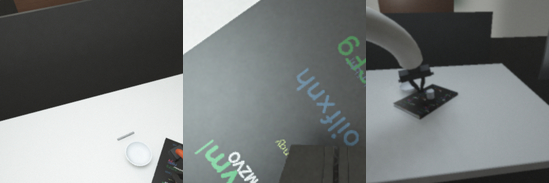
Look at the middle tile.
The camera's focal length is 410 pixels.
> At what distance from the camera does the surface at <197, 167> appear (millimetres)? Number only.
126
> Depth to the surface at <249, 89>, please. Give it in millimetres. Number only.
126
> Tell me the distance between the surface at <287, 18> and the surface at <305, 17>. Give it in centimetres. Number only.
0.6
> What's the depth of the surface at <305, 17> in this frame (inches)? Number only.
5.0
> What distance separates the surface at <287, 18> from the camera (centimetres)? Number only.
12.6
